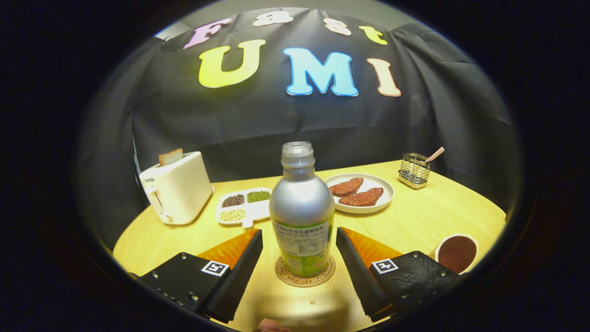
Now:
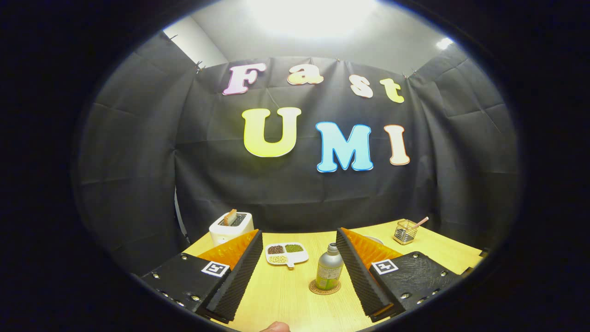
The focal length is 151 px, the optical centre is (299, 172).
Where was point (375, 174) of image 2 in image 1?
[362, 103]
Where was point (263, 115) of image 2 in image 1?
[222, 51]
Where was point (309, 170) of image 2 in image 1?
[278, 95]
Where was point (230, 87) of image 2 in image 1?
[191, 42]
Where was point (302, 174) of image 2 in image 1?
[268, 101]
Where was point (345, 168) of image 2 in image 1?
[322, 91]
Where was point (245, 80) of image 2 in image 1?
[207, 33]
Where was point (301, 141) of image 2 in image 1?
[265, 67]
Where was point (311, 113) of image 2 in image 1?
[278, 44]
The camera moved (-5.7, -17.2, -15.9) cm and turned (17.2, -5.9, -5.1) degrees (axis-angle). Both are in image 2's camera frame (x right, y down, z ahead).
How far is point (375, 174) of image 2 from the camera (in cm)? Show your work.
In image 1: (362, 103)
Lens distortion: too large to triangulate
Depth ≈ 81.8 cm
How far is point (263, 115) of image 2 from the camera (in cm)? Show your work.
In image 1: (222, 51)
Lens distortion: too large to triangulate
Depth ≈ 75.3 cm
